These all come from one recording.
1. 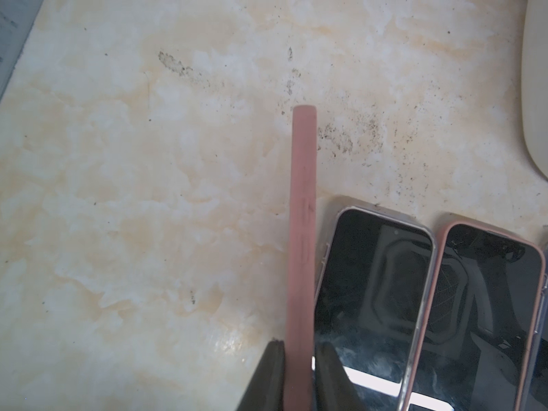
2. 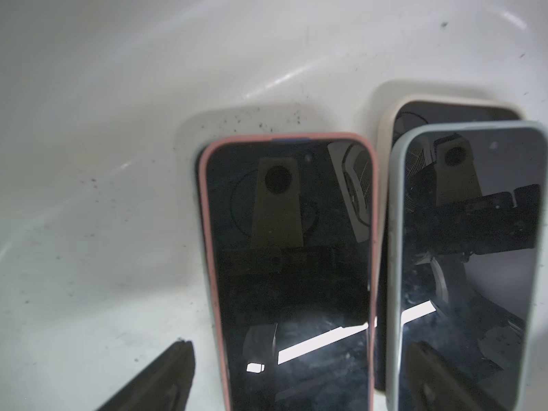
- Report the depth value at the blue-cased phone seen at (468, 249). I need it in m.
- 0.10 metres
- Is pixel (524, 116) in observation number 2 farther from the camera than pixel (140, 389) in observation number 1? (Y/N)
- N
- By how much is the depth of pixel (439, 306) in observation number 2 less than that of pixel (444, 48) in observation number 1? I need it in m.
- 0.07 metres
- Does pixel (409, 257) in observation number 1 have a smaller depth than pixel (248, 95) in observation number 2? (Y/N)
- N
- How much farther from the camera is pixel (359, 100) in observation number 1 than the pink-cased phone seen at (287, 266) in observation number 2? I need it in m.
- 0.07 metres
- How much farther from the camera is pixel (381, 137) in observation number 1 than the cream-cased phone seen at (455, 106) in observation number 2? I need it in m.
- 0.07 metres
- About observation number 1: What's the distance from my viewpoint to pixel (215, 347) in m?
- 0.16 metres
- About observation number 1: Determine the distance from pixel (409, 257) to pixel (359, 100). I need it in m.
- 0.11 metres
